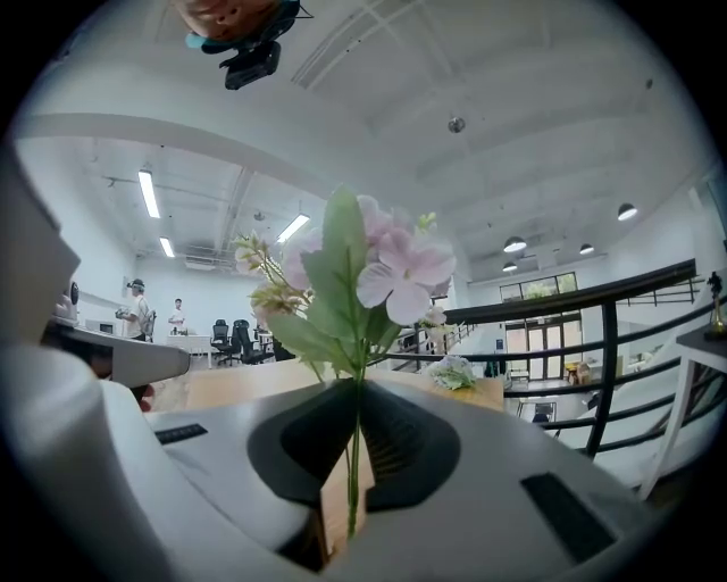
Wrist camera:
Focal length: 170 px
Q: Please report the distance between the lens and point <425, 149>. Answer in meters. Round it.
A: 2.0 m
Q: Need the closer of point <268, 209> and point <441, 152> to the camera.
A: point <441, 152>
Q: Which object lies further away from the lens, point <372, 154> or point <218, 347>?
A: point <218, 347>
